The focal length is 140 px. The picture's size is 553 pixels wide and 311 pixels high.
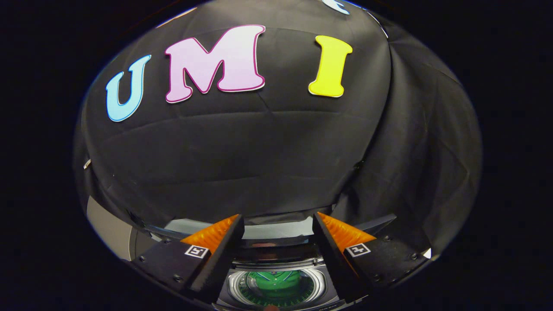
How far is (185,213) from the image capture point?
776mm

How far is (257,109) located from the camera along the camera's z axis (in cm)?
46.4

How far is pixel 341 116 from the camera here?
537 millimetres

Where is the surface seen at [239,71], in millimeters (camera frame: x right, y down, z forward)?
(-132, -333, 355)

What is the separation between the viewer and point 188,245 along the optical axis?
0.211 feet

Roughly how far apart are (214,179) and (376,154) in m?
0.839

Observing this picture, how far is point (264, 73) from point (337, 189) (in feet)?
2.789

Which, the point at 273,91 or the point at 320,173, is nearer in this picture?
the point at 273,91

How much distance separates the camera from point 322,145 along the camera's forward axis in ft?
2.025

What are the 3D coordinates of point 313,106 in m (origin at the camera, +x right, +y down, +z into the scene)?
(0.127, -0.236, 0.491)

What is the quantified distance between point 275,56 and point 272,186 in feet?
2.200

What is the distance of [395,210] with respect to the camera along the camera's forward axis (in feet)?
1.677

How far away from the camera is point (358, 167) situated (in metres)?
0.761

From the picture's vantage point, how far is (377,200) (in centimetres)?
63.2

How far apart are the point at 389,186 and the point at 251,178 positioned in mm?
712

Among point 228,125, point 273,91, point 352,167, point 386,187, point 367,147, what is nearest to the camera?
point 273,91

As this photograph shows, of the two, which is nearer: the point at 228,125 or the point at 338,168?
the point at 228,125
